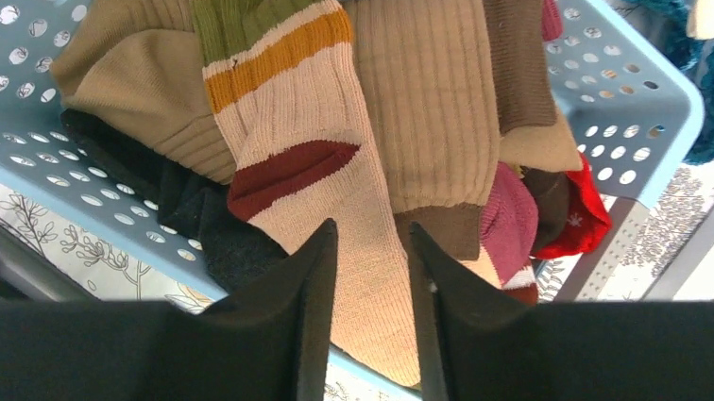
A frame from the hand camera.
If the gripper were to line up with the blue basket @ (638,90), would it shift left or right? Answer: The answer is right.
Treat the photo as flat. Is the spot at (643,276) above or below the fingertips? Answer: In the photo, the spot at (643,276) is below the fingertips.
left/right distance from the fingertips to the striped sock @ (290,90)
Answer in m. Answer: Approximately 0.037 metres to the left.
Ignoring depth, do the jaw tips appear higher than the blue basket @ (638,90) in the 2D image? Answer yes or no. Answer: No.
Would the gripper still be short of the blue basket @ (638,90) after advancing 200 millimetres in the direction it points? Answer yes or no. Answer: no
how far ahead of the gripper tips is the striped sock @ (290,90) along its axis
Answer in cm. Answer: 6.1 centimetres in the pointing direction.
